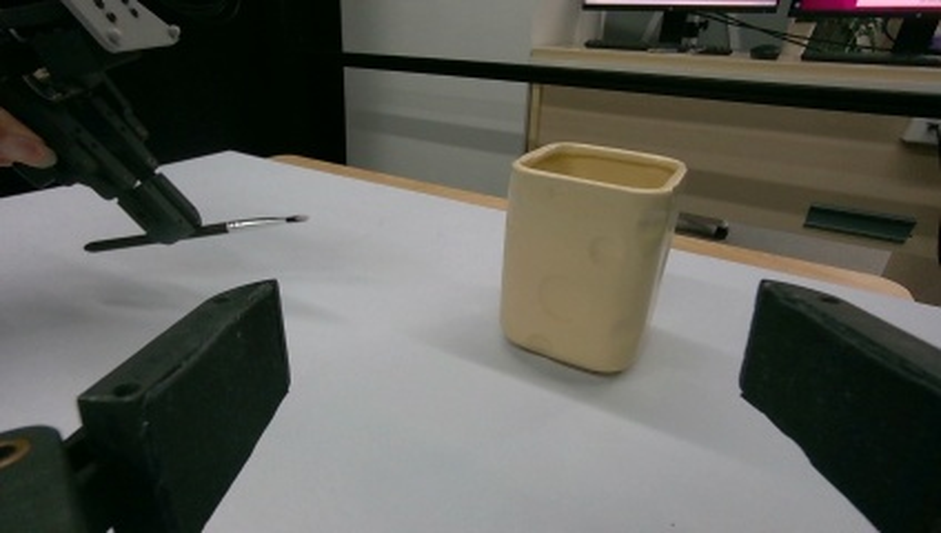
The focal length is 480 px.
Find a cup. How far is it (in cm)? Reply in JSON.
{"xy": [593, 194], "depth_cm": 22.3}
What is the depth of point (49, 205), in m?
0.479
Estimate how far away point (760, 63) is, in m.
1.182
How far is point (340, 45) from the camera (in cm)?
149.4
